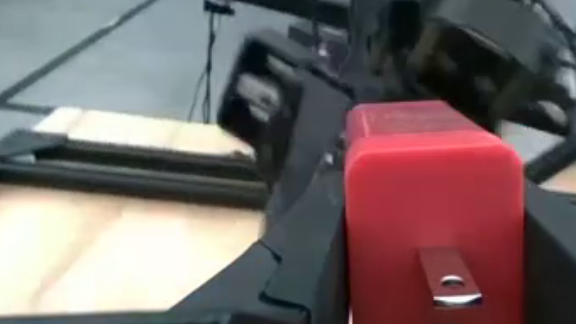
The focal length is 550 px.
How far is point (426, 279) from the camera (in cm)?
8.0
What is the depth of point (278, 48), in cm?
24.5
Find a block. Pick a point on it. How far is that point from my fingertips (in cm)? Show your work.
Where the fingertips would meet: pixel (421, 191), depth ≈ 11.0 cm
Block: pixel (436, 243), depth ≈ 8.5 cm
Forward = object depth - fingertip depth = 8.5 - 11.0 = -2.5 cm
Right of the fingertips ≈ 0.0 cm
Down from the fingertips ≈ 0.4 cm
Total distance = sqrt(forward^2 + right^2 + down^2) = sqrt((-2.5)^2 + 0.0^2 + 0.4^2) = 2.5 cm
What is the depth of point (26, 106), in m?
2.546
